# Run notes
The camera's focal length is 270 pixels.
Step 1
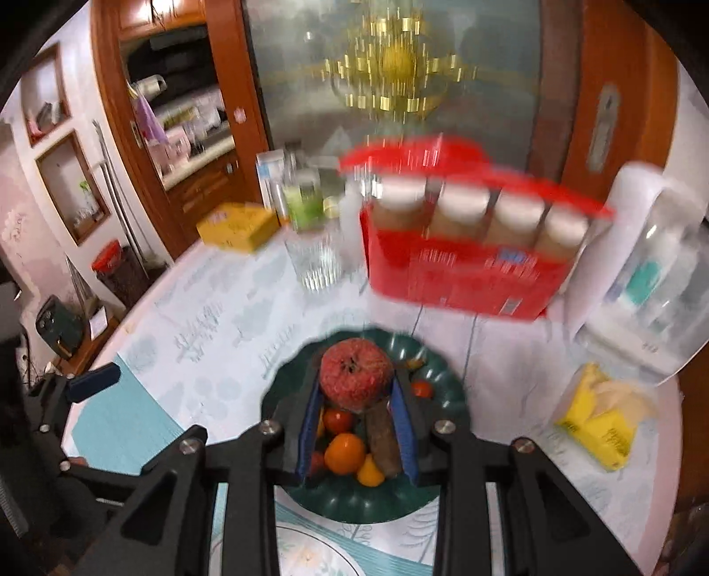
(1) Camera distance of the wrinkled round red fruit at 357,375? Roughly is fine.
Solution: 104 mm.
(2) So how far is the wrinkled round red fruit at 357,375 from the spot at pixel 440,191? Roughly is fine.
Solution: 234 mm.
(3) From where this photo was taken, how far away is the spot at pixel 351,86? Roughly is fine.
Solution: 367 mm.
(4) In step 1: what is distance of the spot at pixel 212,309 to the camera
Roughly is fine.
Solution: 431 mm.
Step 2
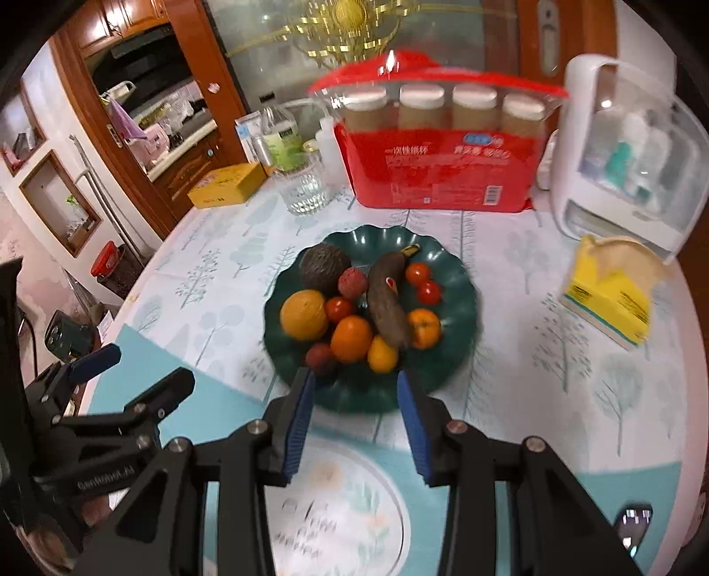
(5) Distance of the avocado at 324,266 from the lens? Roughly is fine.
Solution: 290 mm.
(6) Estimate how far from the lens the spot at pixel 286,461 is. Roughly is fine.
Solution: 67 mm.
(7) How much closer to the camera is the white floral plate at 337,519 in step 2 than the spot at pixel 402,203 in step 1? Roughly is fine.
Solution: 67 mm.
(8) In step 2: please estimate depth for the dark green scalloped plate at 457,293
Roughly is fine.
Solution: 285 mm.
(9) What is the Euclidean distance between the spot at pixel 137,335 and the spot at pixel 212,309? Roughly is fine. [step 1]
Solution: 188 mm.
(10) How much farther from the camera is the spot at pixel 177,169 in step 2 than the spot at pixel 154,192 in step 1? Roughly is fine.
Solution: 184 mm.
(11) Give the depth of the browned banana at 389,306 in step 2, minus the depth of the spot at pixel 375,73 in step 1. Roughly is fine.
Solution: -79 mm.
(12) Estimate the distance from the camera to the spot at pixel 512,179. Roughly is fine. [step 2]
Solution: 299 mm.
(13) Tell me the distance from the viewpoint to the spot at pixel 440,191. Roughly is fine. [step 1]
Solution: 261 mm.
